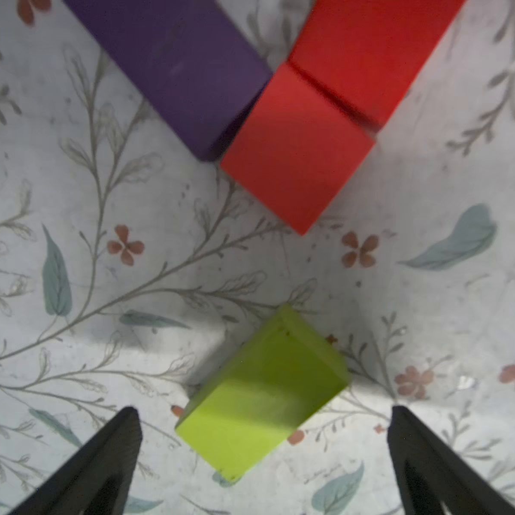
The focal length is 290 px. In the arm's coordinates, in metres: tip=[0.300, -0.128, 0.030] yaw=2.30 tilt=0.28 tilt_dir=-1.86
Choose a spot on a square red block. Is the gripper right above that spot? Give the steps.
Square red block: pixel (295, 151)
Spot straight below the gripper: (262, 414)
Error right in the picture ≈ 0.010 m
Error up in the picture ≈ 0.078 m
Picture right, in the arm's axes = (cos(yaw), sin(yaw)) = (cos(2.30), sin(2.30)) = (-0.666, 0.746)
Picture up, in the arm's axes = (-sin(yaw), cos(yaw)) = (-0.746, -0.666)
Move = error right × picture right + error up × picture up = 0.010 × (-0.666, 0.746) + 0.078 × (-0.746, -0.666) = (-0.065, -0.044) m
Goal = tip + move = (0.300, -0.128) + (-0.065, -0.044) = (0.235, -0.172) m
Distance to move = √((-0.065)² + (-0.044)²) = 0.078 m
Lined up (within 0.02 m)? 0.078 ≥ 0.02, so no
